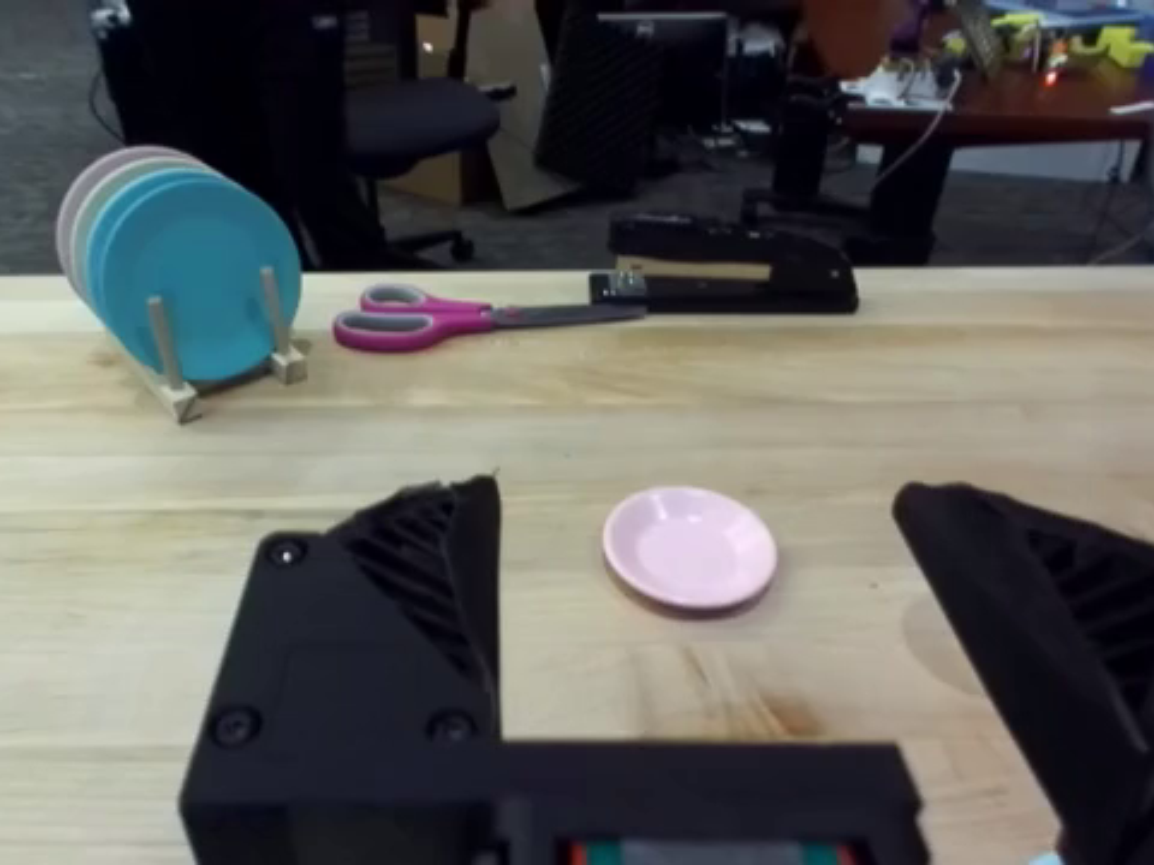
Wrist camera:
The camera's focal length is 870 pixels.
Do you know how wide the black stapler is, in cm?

6.0 cm

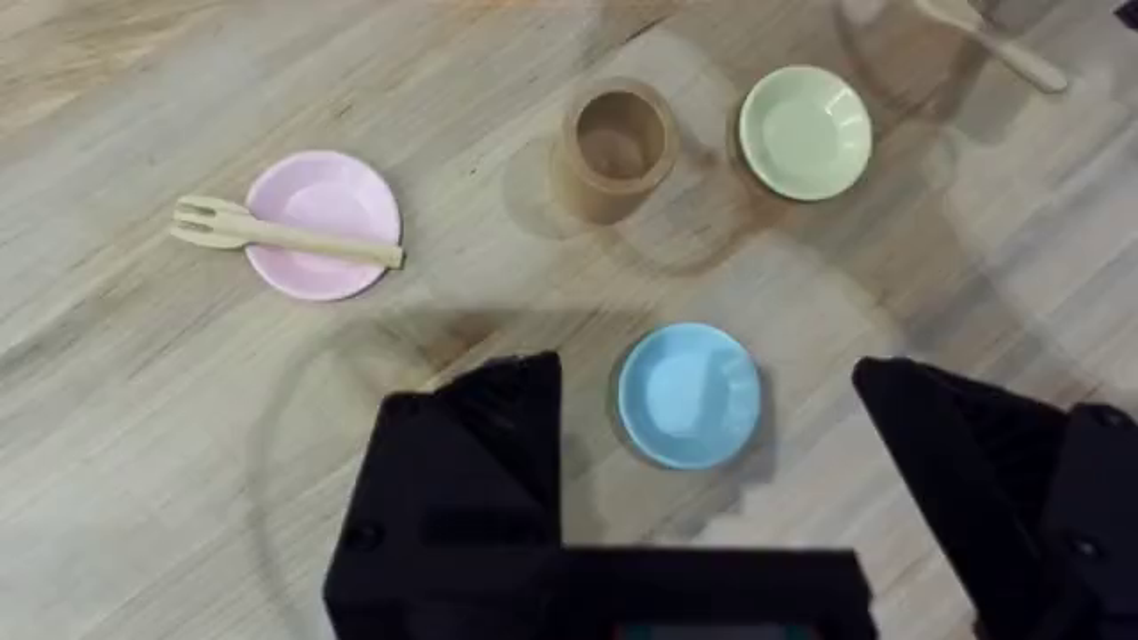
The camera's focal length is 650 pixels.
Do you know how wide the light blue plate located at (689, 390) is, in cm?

7.9 cm

